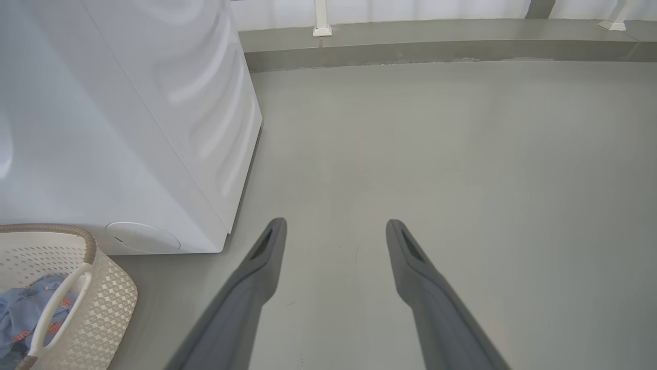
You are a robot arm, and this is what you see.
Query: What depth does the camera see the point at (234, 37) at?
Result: The camera is 48.3 cm from the point at (234, 37).
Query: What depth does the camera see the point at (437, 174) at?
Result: The camera is 50.4 cm from the point at (437, 174).
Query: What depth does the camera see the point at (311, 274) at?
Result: The camera is 39.6 cm from the point at (311, 274).
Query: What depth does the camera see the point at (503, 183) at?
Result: The camera is 47.5 cm from the point at (503, 183).
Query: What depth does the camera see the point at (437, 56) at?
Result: The camera is 80.2 cm from the point at (437, 56).
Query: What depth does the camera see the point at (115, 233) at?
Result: The camera is 37.3 cm from the point at (115, 233).
